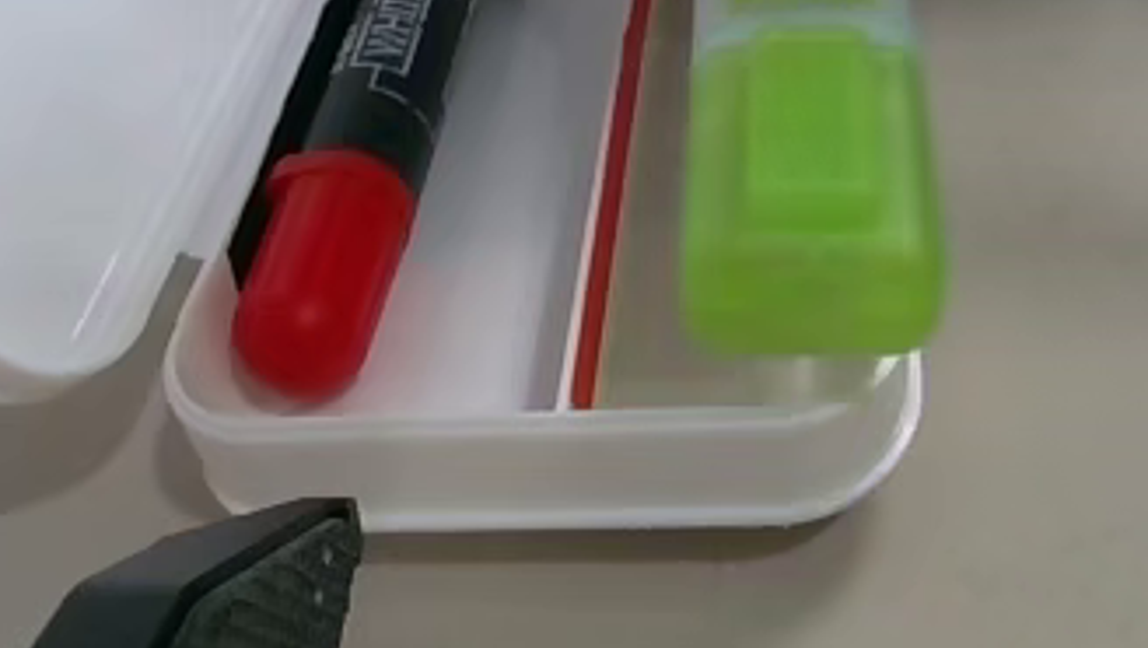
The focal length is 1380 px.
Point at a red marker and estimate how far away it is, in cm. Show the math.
Position in the image: (341, 197)
Edge pixels: (322, 103), (436, 138)
Size in pixels = sqrt((436 - 322)^2 + (138 - 103)^2) = 119 px
Physical size: about 1.5 cm
Depth = focal length * physical size / size in pixels = 1380 * 1.5 / 119 = 17.4 cm
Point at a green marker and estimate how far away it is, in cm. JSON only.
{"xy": [810, 229], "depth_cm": 11.5}
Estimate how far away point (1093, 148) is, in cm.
19.1
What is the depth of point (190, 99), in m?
0.182
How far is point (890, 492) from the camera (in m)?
0.156
